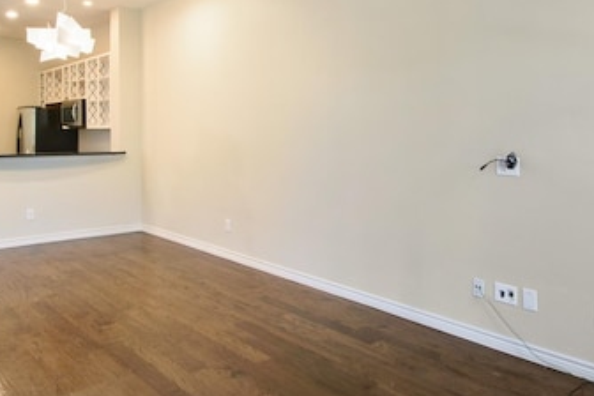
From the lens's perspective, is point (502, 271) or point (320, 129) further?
point (320, 129)

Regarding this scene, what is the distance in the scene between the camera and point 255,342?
320cm

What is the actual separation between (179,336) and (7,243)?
10.6 feet

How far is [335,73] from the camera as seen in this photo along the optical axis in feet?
13.0

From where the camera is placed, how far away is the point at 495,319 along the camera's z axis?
333 centimetres

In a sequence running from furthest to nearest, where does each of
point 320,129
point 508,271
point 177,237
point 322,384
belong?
1. point 177,237
2. point 320,129
3. point 508,271
4. point 322,384

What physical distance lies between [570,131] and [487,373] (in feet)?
4.58

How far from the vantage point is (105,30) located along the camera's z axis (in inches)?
269

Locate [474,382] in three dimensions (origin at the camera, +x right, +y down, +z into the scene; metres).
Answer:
(0.90, 0.95, 2.89)

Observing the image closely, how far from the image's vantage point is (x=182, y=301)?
3853mm

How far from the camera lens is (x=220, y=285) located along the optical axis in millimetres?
4288

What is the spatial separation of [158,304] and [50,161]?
288 cm

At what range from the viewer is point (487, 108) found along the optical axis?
10.5ft

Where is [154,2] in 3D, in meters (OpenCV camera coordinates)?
(-1.77, -2.42, 5.74)

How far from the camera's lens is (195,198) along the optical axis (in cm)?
551

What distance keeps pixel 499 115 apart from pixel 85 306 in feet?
10.2

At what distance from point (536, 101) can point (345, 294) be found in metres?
1.97

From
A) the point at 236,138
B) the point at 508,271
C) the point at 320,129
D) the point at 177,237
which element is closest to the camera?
the point at 508,271

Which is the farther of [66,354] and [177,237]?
[177,237]

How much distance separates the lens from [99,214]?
19.7 ft

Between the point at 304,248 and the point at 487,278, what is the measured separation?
5.02 ft

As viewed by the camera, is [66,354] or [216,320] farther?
[216,320]

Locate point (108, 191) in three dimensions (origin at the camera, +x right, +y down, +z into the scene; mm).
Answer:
(-2405, -80, 6060)
